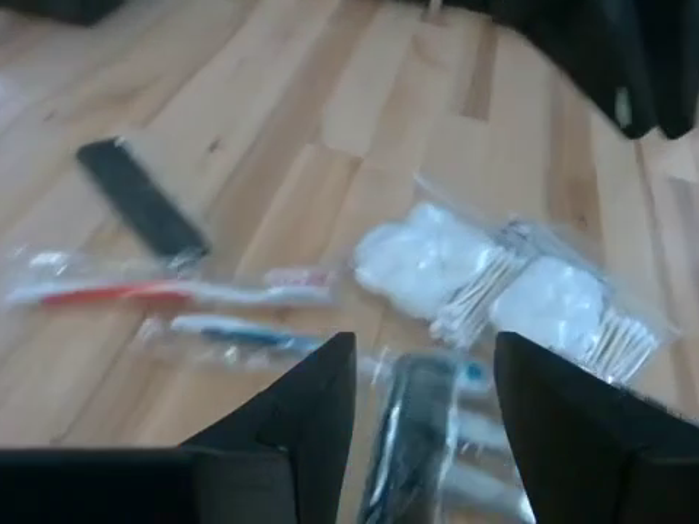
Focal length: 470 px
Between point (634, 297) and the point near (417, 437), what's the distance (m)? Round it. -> 0.18 m.
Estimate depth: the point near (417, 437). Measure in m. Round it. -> 0.21 m.
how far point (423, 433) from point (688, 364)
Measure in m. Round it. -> 0.17 m.
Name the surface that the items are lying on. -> A light wooden surface.
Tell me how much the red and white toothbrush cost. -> Can't tell from the photo.
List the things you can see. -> Two wrapped toothbrushes, bags of cotton swabs and white cotton pads or balls, a flat black item, a dark item in clear plastic, some whitish tube-like items, and black gripper parts.
